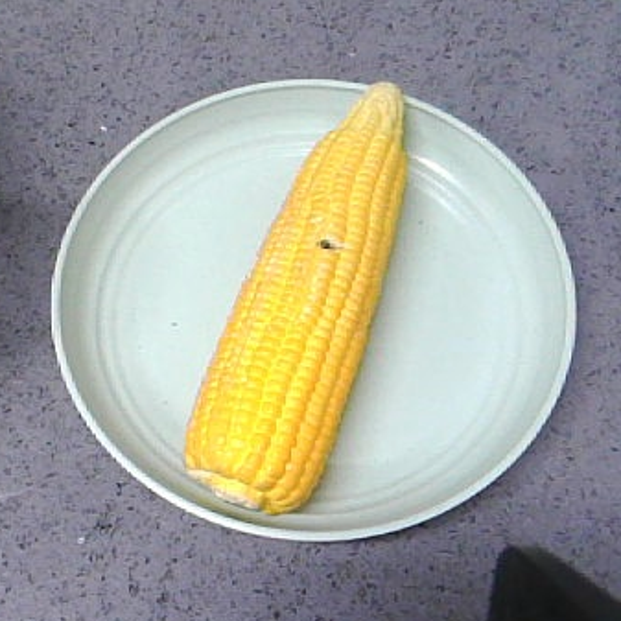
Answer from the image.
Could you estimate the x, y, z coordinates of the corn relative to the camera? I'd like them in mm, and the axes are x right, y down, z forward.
16, 15, 306
